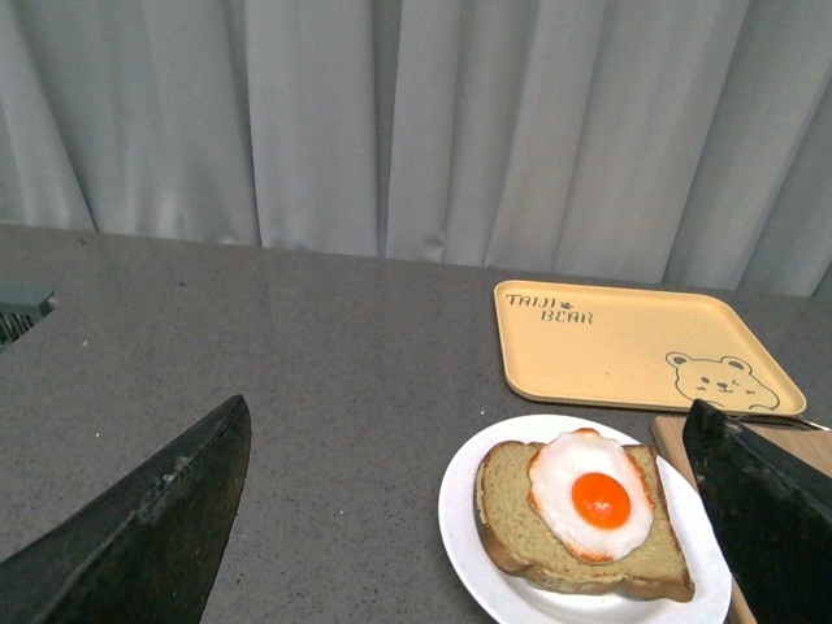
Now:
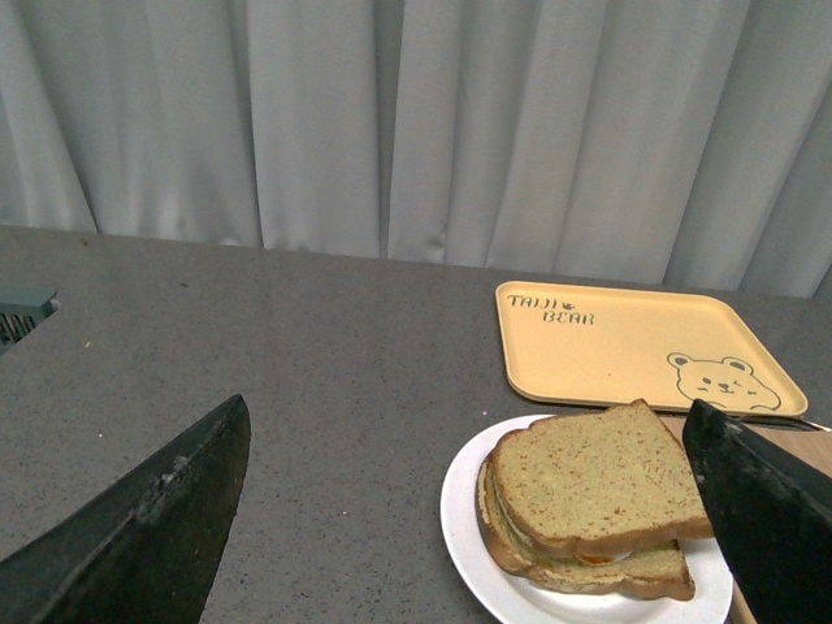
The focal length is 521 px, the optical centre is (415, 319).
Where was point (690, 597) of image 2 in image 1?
[689, 598]
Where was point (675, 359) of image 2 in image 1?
[673, 358]
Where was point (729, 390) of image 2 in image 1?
[728, 390]
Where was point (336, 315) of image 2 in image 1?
[334, 314]
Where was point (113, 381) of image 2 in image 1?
[110, 380]
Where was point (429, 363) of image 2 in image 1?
[427, 362]
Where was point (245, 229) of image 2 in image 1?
[243, 228]
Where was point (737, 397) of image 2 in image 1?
[736, 396]
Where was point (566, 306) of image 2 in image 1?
[564, 305]
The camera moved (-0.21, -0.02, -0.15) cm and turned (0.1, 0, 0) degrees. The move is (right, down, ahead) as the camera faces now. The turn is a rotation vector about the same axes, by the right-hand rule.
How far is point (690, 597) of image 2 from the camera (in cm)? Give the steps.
In image 1: (689, 598)
Lens distortion: small
Without the rotation = (689, 598) rotated by (-0.1, 0, 0) degrees = (689, 599)
Shift in y = 599 - 597 = 2 px, too small to triangulate
Depth ≈ 32.9 cm
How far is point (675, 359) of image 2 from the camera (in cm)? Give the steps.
In image 1: (673, 358)
Lens distortion: small
Without the rotation = (673, 358) rotated by (-0.1, 0, 0) degrees = (673, 359)
Shift in x = 673 - 675 = -2 px, too small to triangulate
Depth ≈ 59.5 cm
